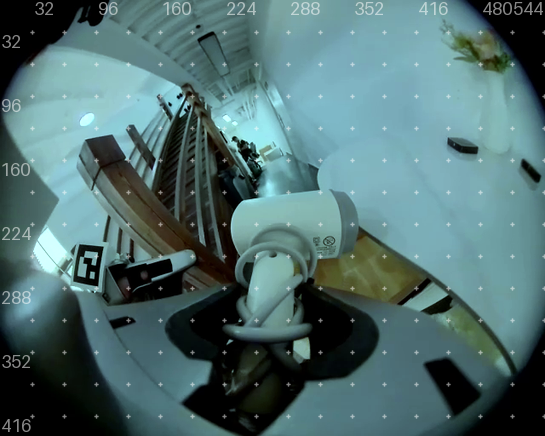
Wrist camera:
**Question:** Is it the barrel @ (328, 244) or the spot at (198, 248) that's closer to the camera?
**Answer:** the barrel @ (328, 244)

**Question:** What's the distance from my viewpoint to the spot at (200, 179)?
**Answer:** 37.9 inches

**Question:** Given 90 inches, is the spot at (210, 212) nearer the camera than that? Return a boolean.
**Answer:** true

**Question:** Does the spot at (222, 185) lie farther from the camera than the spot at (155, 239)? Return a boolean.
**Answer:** true

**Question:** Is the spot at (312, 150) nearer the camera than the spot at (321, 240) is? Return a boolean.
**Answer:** false

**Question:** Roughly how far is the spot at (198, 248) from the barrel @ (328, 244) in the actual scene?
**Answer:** 25.9 inches

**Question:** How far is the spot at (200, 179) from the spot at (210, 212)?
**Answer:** 12.8 inches

